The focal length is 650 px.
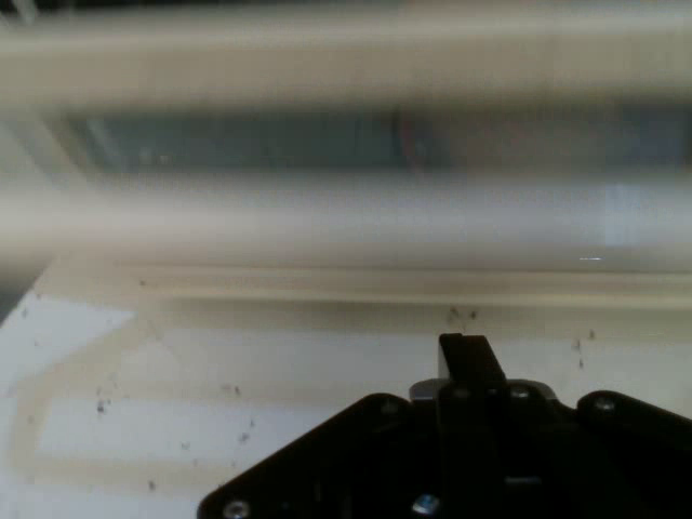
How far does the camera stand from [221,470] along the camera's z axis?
36.9cm

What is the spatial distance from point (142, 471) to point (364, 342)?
0.148m

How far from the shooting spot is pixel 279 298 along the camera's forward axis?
42.7cm

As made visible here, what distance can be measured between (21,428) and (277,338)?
0.534ft

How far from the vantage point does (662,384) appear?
36.8 cm

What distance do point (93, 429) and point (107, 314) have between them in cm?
7.9

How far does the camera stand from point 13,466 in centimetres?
38.7

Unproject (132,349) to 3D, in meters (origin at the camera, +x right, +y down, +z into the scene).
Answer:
(-0.137, 0.058, 0.420)

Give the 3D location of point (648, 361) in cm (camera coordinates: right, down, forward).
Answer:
(17.1, 5.9, 37.6)

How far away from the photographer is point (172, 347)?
417mm

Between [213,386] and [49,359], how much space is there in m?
0.114

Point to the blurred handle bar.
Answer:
(324, 221)

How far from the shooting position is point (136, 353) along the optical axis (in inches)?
16.47

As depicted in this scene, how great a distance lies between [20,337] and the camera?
17.15 inches

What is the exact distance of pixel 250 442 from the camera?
14.80 inches
